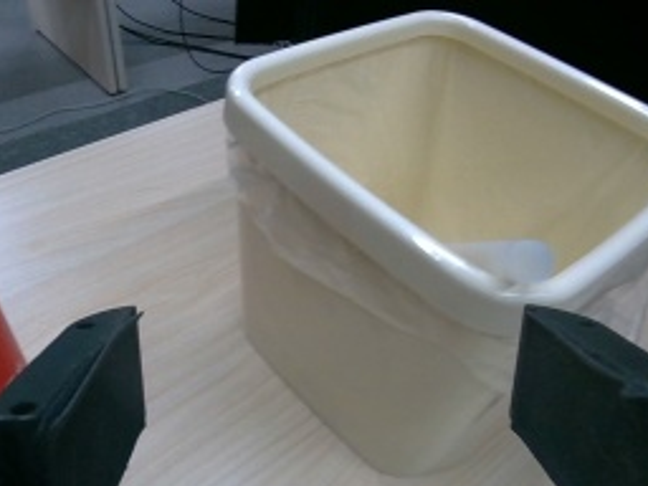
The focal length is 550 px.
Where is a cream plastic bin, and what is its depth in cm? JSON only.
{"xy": [429, 145], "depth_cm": 32.4}
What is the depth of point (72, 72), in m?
1.745
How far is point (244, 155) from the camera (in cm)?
22.1
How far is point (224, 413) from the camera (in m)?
0.289
